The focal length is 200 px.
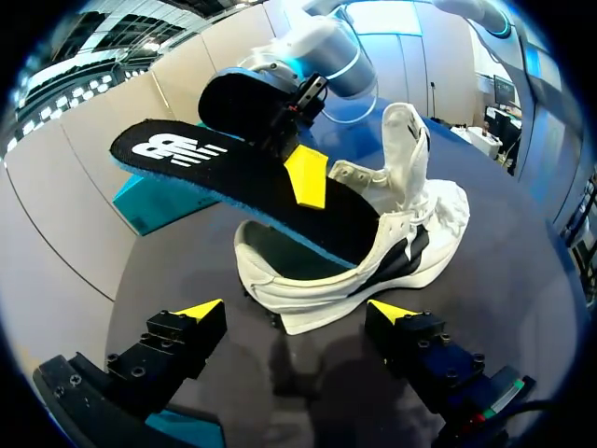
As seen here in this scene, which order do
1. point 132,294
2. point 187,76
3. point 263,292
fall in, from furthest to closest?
point 187,76 → point 132,294 → point 263,292

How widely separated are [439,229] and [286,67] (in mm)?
264

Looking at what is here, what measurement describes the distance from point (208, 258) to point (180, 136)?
0.240 metres

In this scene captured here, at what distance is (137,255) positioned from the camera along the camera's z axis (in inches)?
14.95

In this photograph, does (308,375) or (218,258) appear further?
(218,258)

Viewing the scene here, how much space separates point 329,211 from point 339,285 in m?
0.052

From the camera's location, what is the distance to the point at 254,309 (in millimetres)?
224

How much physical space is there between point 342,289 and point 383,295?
8.6 cm

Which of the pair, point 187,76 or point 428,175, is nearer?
point 428,175

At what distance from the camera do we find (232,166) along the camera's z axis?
0.109m

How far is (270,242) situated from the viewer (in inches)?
6.30

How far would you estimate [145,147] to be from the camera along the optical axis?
0.084m

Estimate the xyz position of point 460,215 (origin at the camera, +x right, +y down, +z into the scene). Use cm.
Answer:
(17.0, -1.4, 15.2)

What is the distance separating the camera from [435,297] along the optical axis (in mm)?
170

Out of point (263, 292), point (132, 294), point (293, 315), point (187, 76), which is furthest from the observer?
point (187, 76)

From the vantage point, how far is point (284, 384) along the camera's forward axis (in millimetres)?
156

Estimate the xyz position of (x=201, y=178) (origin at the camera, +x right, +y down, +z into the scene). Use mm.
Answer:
(-50, -26, 92)

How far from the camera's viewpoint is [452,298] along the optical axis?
6.31 inches

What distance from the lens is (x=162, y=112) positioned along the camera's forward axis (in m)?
1.842

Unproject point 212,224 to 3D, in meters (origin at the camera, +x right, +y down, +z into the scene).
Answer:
(-0.165, -0.009, 0.362)

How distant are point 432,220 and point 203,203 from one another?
42.2 cm

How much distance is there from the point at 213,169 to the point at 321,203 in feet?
0.231

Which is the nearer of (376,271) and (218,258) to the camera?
(376,271)
